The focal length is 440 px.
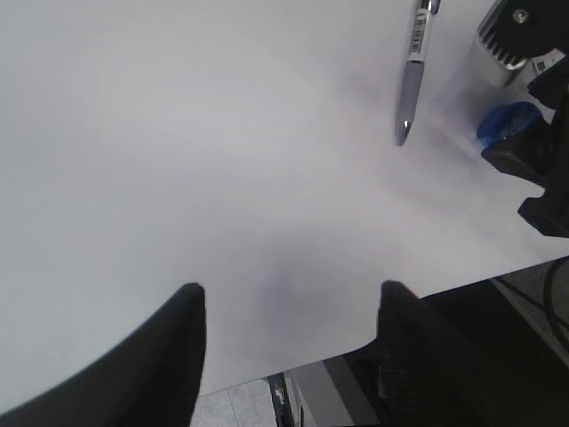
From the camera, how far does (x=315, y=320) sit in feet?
1.02

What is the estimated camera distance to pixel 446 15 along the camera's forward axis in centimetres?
29.8

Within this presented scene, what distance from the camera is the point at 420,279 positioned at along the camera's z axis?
318 mm

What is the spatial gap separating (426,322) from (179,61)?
0.24 meters

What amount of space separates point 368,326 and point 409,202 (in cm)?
9.4

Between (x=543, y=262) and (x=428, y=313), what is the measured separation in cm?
28.5

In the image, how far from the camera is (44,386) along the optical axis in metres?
0.29

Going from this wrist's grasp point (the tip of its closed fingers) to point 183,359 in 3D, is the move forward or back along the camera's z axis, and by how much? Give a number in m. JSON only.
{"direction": "back", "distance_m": 0.023}

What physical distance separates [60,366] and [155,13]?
23.4cm

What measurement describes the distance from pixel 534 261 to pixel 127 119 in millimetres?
306

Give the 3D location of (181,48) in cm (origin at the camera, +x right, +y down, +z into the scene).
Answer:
(-6.5, -9.5, 27.7)

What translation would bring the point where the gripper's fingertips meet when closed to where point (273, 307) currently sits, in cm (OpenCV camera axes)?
(-1.0, 4.4, 18.3)

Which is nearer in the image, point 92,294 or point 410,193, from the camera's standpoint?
point 92,294

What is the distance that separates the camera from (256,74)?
0.934ft

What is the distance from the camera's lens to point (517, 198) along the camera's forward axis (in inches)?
12.63

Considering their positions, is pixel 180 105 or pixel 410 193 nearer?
pixel 180 105

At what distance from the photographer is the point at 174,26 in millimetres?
275

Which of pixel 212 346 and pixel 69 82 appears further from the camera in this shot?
pixel 212 346

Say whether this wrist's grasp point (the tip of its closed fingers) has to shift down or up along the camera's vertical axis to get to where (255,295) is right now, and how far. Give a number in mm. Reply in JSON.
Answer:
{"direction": "down", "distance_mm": 35}

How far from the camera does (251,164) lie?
29.1 cm

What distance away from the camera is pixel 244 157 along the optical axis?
290 millimetres

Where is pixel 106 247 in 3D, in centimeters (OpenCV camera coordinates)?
(-11.5, 3.2, 28.4)

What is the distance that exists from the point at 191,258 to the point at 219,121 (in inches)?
3.64

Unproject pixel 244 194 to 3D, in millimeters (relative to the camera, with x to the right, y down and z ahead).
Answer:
(-27, -3, 292)

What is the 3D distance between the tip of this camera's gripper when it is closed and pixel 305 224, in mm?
181
